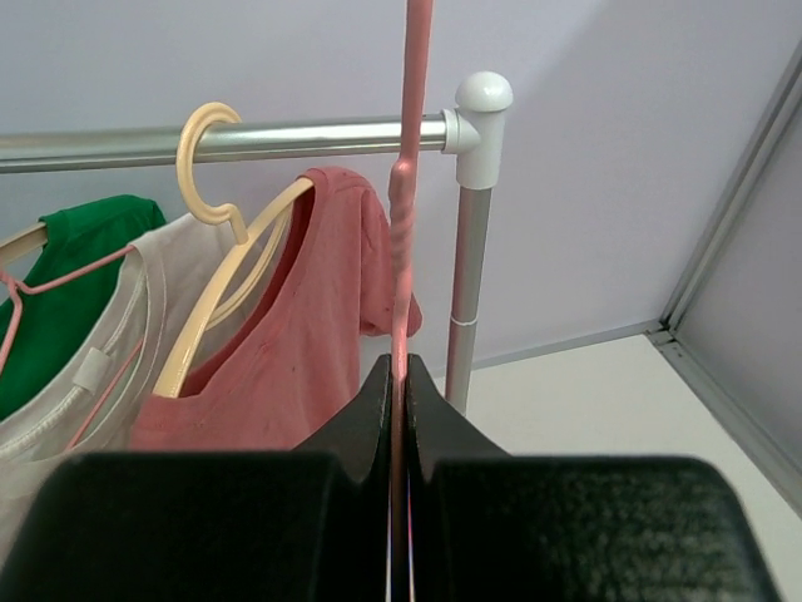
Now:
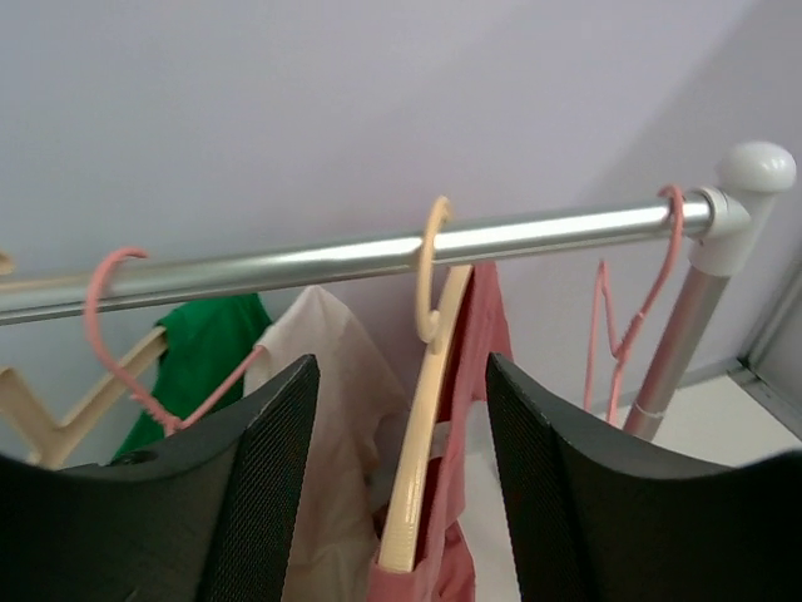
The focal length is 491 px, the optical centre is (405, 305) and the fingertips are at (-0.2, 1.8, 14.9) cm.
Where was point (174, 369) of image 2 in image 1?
[55, 262]
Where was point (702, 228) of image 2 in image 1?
[441, 143]
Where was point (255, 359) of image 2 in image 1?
[124, 256]
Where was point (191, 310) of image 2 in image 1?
[76, 213]
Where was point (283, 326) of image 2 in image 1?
[163, 233]
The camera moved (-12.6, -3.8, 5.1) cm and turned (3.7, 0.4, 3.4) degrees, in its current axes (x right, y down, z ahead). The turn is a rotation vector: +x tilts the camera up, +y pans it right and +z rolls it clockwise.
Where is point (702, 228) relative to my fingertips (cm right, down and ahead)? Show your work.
Same point in image 1: (441, 143)
Lens distortion: small
Without the rotation = (441, 143) rotated by (-3.7, -0.4, -3.4) degrees = (428, 176)
Disparity in x = 428 - 702 = -274 px
Pixels from centre = 428 - 405 = 23 px
Depth = (focal length * move right - pixels from centre * move ahead) / disparity = (491 * (-12.6) - 23 * 5.1) / (-274) = (-6186.6 - 117.3) / (-274) = -6303.9 / (-274) = 23.0 cm
Right of the camera: about 14.1 cm
Down from the camera: about -3.6 cm
From the fingertips = (right, down, depth) - fingertips = (14.1, -3.6, 23.0) - (-0.2, 1.8, 14.9) = (14.3, -5.4, 8.1) cm
Would closing now pinch that exact spot? no
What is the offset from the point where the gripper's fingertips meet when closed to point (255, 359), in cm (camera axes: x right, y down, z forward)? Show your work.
Same point in image 1: (124, 256)
Lens distortion: small
Without the rotation = (124, 256) rotated by (-3.7, -0.4, -3.4) degrees = (119, 305)
Disparity in x = 119 - 255 = -136 px
Pixels from centre = 119 - 405 = -286 px
Depth = (focal length * move right - pixels from centre * move ahead) / disparity = (491 * (-12.6) - (-286) * 5.1) / (-136) = (-6186.6 - (-1458.6)) / (-136) = -4728 / (-136) = 34.8 cm
Right of the camera = (x - centre x) * depth / focal length = (255 - 405) * 34.8 / 491 = -10.6 cm
Down from the camera = (y - centre y) * depth / focal length = (359 - 305) * 34.8 / 491 = 3.8 cm
From the fingertips = (right, down, depth) - fingertips = (-10.6, 3.8, 34.8) - (-0.2, 1.8, 14.9) = (-10.4, 2.0, 19.9) cm
Would closing now pinch that exact spot? no
